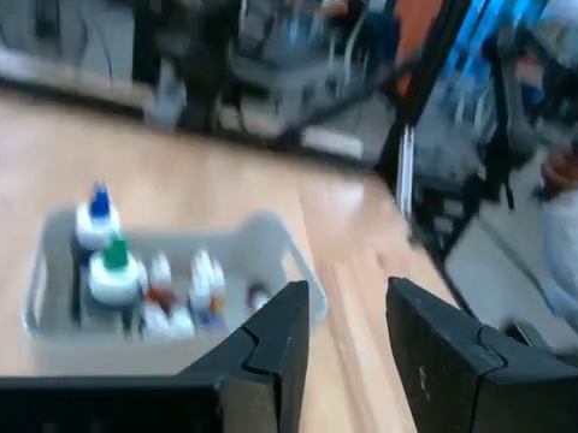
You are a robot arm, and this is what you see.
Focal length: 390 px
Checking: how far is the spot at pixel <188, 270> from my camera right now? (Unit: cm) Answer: Approx. 36.2 cm.
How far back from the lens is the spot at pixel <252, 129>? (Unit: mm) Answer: Approx. 697 mm.
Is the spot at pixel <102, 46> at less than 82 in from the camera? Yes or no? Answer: No.
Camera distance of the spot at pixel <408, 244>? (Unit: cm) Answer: Approx. 55.5 cm.
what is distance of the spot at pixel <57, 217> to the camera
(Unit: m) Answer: Approx. 0.278 m.
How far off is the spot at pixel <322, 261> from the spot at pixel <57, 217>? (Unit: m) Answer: Approx. 0.280 m.
